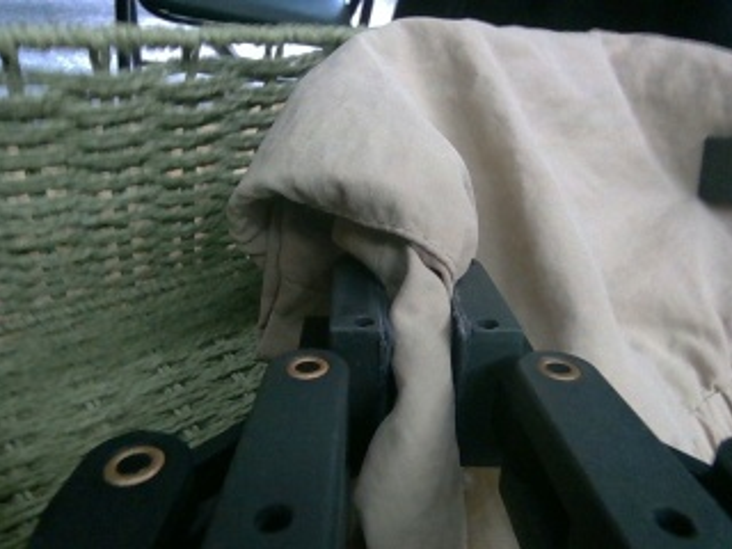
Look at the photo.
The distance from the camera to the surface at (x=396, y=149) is 9.1 cm.
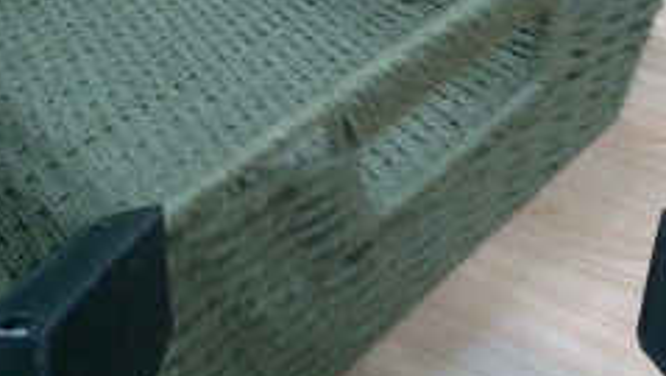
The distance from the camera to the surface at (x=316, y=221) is 15.1 cm.
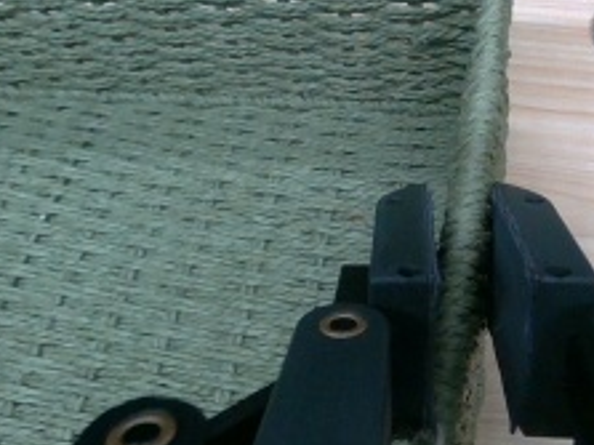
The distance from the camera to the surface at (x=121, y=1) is 24.1 cm.
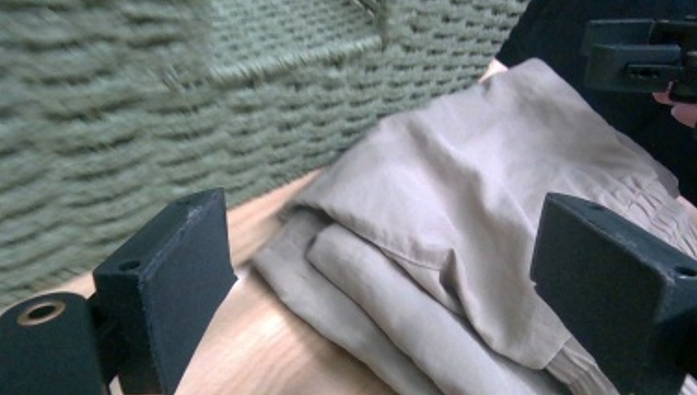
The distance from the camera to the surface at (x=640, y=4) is 94.6 cm.
